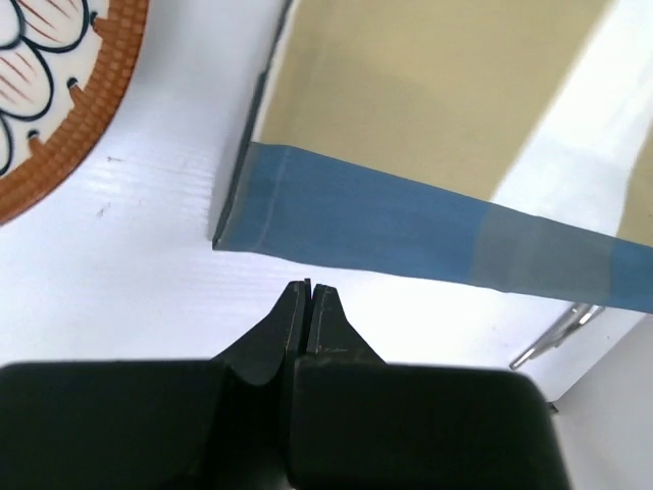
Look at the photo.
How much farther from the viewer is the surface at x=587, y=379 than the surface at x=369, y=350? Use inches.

27.1 inches

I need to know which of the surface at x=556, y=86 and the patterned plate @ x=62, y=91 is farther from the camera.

the surface at x=556, y=86

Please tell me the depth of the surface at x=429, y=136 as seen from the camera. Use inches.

9.0 inches

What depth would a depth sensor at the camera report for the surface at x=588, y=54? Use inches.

9.4 inches

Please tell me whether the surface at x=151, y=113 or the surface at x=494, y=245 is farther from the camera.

the surface at x=494, y=245

